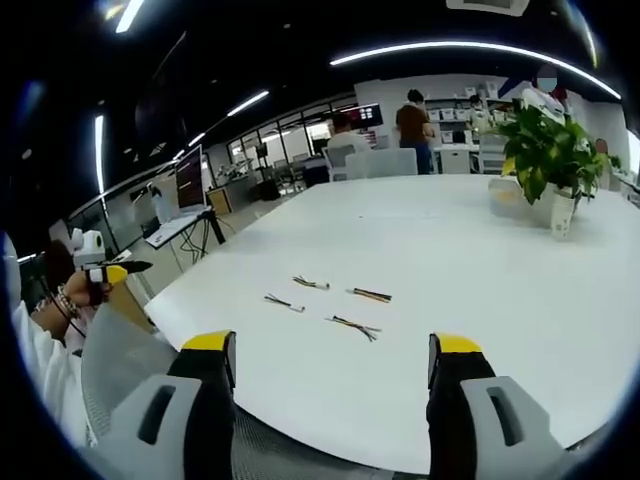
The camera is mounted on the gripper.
Q: What's the difference between how far the spot at 437,158 is and how far the spot at 219,339 is from the camera?
A) 2381 millimetres B) 15573 millimetres C) 4452 millimetres D) 8327 millimetres
A: A
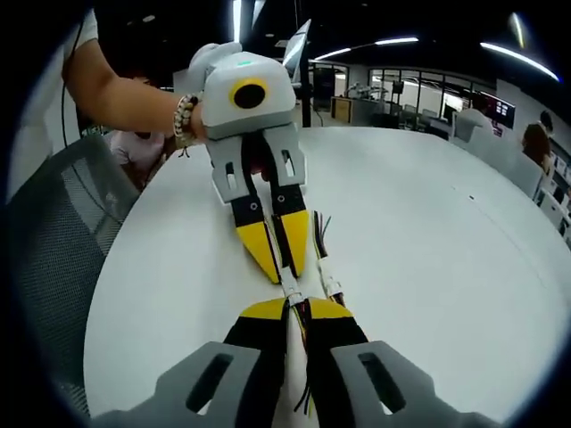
Q: What's the difference between how far the spot at 302,61 is and how far the spot at 396,184 is from the camera?
A) 97 millimetres B) 192 millimetres
A: B
